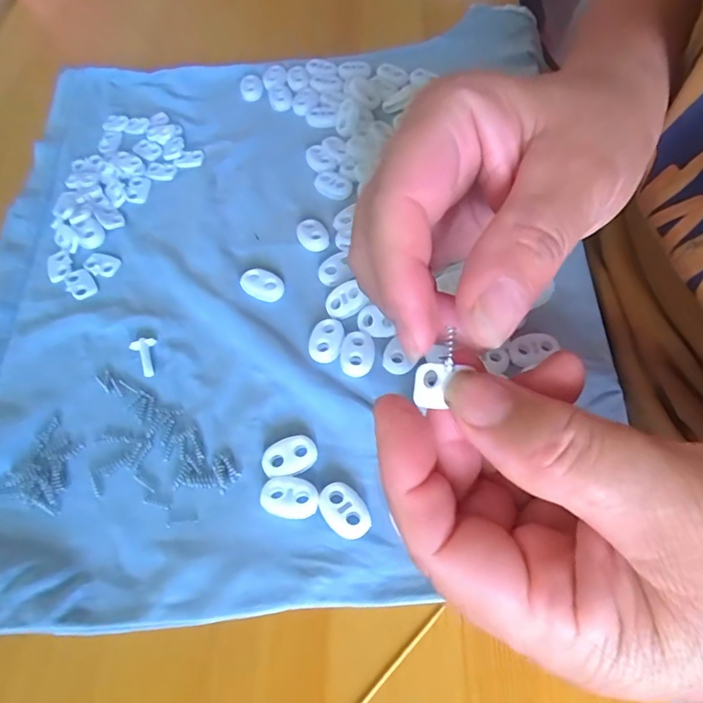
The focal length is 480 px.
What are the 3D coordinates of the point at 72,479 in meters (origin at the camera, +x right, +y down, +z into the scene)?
(-0.115, 0.053, 0.199)

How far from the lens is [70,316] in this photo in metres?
0.24

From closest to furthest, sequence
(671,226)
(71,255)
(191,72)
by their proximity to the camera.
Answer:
(671,226)
(71,255)
(191,72)

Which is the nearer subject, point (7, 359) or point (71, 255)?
point (7, 359)

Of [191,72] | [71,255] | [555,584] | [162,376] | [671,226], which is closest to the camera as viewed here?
[555,584]

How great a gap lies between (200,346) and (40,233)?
0.13 m

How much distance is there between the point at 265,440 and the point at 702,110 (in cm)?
20.6

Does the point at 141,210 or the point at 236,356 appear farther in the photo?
the point at 141,210

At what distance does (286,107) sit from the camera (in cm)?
31.0

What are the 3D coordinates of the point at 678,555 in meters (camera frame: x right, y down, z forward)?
(0.068, 0.042, 0.100)

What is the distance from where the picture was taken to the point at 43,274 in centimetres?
25.7

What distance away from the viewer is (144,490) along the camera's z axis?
0.20 meters

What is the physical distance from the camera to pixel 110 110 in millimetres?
322

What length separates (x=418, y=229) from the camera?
0.13 m

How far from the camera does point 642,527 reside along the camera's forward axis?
0.10 m

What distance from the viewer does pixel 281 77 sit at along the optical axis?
32.0 centimetres

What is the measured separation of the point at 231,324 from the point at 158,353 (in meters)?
0.04

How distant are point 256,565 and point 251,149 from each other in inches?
9.20

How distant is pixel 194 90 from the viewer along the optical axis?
327 millimetres

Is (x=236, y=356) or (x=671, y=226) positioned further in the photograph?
(x=236, y=356)

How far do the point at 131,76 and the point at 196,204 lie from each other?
0.461 feet

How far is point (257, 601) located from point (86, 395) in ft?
0.39

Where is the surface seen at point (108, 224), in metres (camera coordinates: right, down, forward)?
(-0.133, -0.070, 0.265)
